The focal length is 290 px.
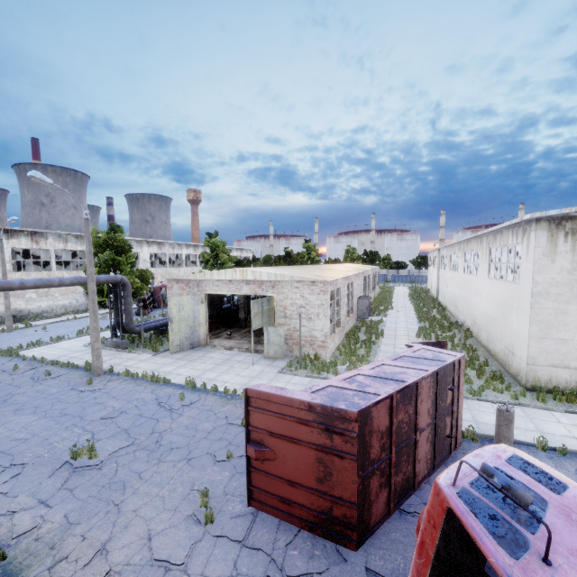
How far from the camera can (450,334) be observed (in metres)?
24.2

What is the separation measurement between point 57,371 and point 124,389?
5.85 metres

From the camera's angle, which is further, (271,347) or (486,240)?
(486,240)

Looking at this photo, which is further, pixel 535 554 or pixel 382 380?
pixel 382 380

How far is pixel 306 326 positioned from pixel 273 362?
3.02 metres

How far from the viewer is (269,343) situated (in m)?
18.0

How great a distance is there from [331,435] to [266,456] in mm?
1829

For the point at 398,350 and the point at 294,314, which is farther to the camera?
the point at 398,350

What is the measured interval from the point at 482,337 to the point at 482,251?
6221mm

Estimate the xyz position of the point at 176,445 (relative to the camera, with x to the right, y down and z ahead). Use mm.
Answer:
(-3796, 5321, 9758)

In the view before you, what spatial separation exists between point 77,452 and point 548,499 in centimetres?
1150

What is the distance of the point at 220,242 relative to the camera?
35.3m

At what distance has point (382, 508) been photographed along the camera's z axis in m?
6.71

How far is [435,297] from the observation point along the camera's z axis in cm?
4672

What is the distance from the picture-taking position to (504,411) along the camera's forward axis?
9.05 m

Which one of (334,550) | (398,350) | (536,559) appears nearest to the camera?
(536,559)

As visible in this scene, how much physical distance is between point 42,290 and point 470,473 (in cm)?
4213

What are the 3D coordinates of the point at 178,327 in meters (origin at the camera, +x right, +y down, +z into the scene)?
(-7.48, 2.66, 19.53)

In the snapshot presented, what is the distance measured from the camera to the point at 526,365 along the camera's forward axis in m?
13.4

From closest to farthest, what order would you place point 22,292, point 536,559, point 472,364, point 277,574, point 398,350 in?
point 536,559 < point 277,574 < point 472,364 < point 398,350 < point 22,292

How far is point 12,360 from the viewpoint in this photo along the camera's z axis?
18.8 m

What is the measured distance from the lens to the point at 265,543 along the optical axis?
20.7 ft

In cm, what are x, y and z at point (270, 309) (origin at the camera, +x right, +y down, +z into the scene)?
(-114, 137, 1870)
